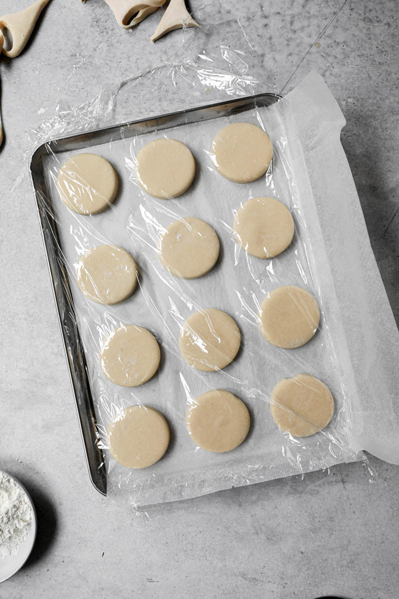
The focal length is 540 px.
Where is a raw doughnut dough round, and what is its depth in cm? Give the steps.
Pixel: (301, 405)
Endpoints: (271, 395), (332, 415)
Apparent size = sqrt((332 - 271)^2 + (415 - 395)^2) = 64 px
Real size ≈ 8.0 cm
Depth = focal length * real size / apparent size = 540 * 8.0 / 64 = 67.5 cm
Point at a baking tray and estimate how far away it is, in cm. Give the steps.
Pixel: (59, 264)
Endpoints: (95, 485), (137, 120)
Apparent size = sqrt((137 - 95)^2 + (485 - 120)^2) = 367 px
Real size ≈ 47.1 cm
Depth = focal length * real size / apparent size = 540 * 47.1 / 367 = 69.3 cm
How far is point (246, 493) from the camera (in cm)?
72.4
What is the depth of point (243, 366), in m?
0.693
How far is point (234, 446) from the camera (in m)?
0.676
